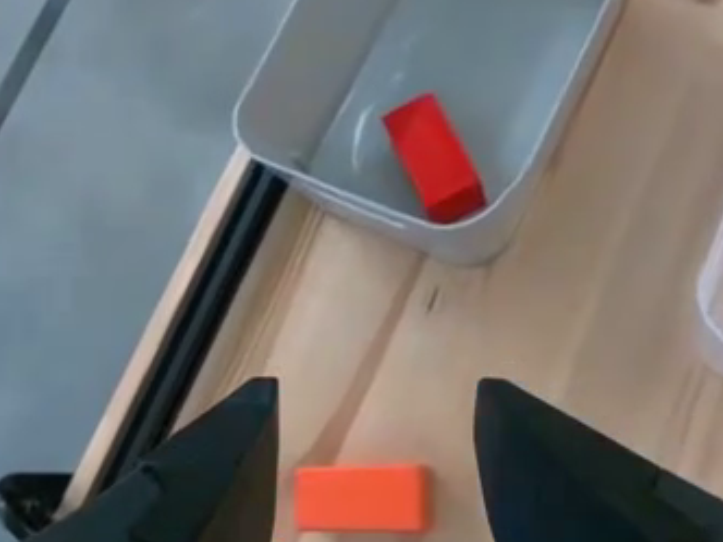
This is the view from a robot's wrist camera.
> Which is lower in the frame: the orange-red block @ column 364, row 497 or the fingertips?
the orange-red block @ column 364, row 497
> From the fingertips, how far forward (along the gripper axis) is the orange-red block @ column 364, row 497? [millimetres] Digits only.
177
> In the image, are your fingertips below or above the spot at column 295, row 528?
above
